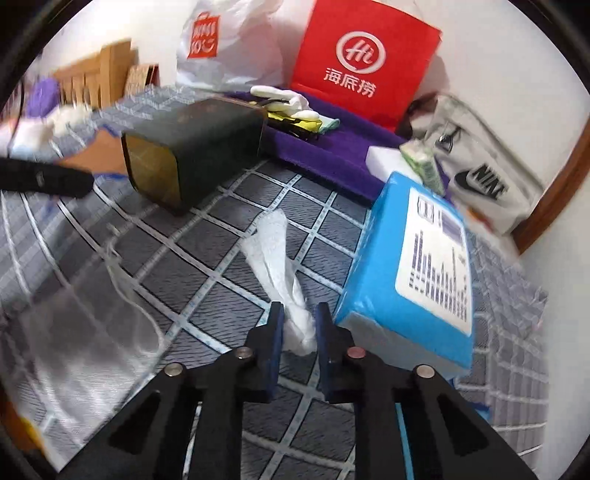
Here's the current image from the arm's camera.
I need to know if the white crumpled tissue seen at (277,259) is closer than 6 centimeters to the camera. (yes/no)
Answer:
no
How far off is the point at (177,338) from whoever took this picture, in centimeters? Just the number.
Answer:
11.1
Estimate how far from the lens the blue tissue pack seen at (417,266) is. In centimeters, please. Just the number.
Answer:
11.8
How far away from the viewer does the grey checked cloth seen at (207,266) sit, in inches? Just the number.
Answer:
5.7
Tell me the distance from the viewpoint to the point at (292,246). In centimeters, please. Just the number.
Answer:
17.7
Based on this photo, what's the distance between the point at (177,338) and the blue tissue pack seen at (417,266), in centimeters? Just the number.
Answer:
14.5
